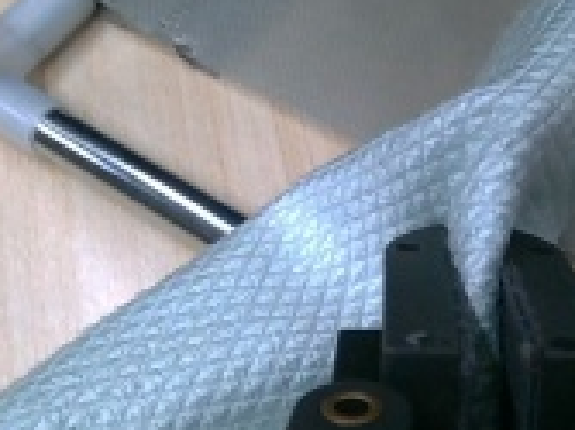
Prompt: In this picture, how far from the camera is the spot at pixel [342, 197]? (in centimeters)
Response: 10.3 centimeters

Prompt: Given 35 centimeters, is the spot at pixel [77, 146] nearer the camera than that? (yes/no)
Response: yes

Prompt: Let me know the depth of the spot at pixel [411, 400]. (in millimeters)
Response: 72 millimeters

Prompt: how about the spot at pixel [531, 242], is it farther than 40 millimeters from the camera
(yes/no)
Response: yes

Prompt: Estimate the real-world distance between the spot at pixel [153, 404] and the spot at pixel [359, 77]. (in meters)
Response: 0.086 meters

